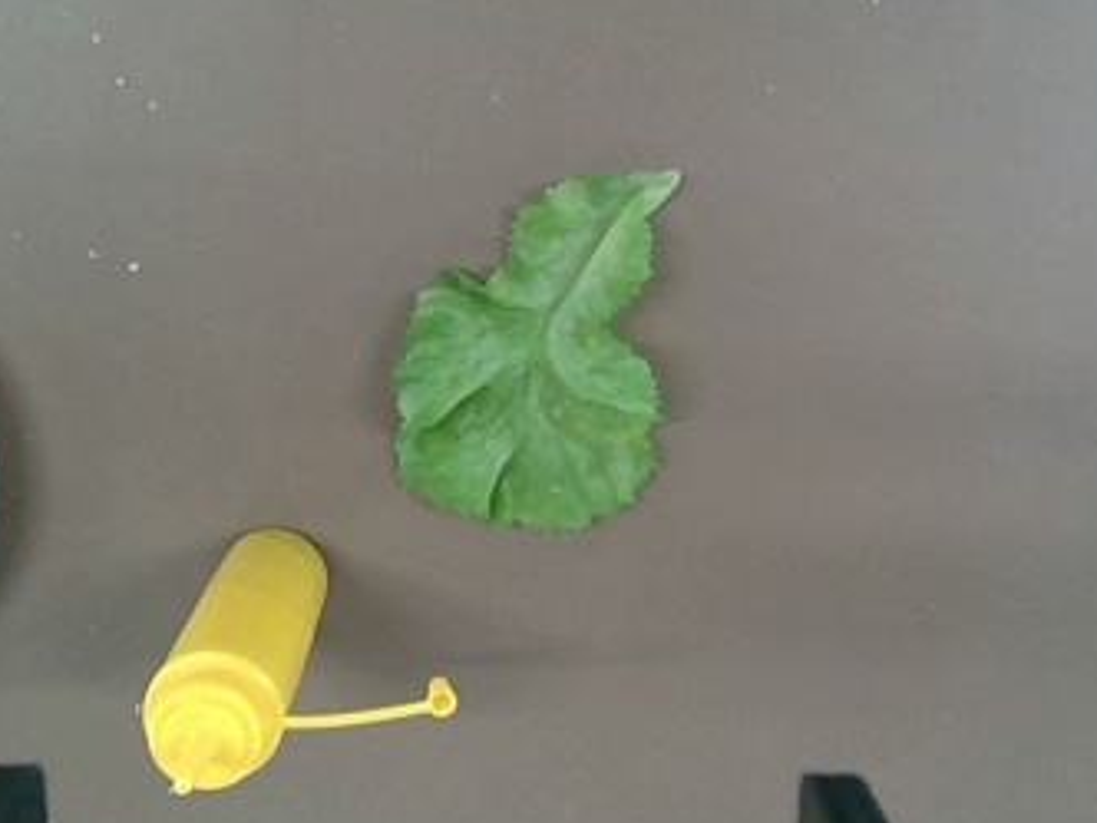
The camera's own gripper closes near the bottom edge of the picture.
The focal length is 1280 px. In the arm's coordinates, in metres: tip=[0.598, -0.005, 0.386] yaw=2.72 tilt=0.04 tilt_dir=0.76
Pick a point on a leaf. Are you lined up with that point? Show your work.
Leaf: at (523, 398)
Going straight down, the gripper lands at: (499, 347)
Gap right in the picture ≈ 0.010 m
Gap up in the picture ≈ -0.022 m
Picture right, in the arm's axes = (cos(yaw), sin(yaw)) = (cos(2.72), sin(2.72)) = (-0.912, 0.409)
Picture up, in the arm's axes = (-sin(yaw), cos(yaw)) = (-0.409, -0.912)
Move = gap right × picture right + gap up × picture up = 0.010 × (-0.912, 0.409) + (-0.022) × (-0.409, -0.912) = (0.000, 0.024) m
New position = tip + move = (0.598, -0.005) + (0.000, 0.024) = (0.598, 0.019) m
Distance to move = √(0.000² + 0.024²) = 0.024 m
Lined up (within 0.02 m)? 0.024 ≥ 0.02, so no
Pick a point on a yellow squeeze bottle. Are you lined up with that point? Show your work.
Yellow squeeze bottle: at (223, 695)
Going straight down, the gripper lands at: (499, 347)
Gap right in the picture ≈ -0.090 m
Gap up in the picture ≈ -0.094 m
Picture right, in the arm's axes = (cos(yaw), sin(yaw)) = (cos(2.72), sin(2.72)) = (-0.912, 0.409)
Picture up, in the arm's axes = (-sin(yaw), cos(yaw)) = (-0.409, -0.912)
Move = gap right × picture right + gap up × picture up = -0.090 × (-0.912, 0.409) + (-0.094) × (-0.409, -0.912) = (0.121, 0.049) m
New position = tip + move = (0.598, -0.005) + (0.121, 0.049) = (0.719, 0.044) m
Distance to move = √(0.121² + 0.049²) = 0.131 m
Lined up (within 0.02 m)? 0.131 ≥ 0.02, so no
